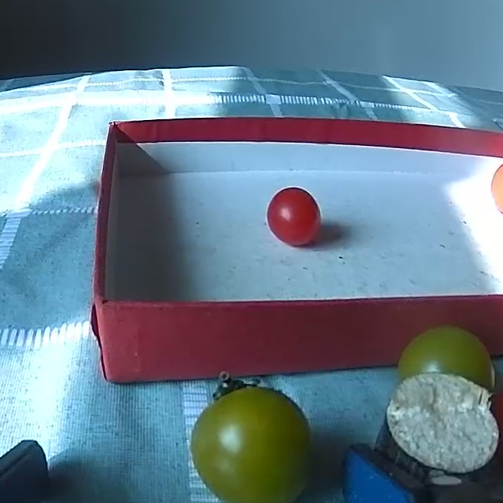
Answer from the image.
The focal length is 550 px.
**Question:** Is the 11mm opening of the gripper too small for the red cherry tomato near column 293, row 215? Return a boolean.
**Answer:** true

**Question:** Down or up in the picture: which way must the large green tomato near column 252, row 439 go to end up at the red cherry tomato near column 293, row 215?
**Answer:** up

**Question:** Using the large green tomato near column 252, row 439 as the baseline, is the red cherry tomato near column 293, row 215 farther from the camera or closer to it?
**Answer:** farther

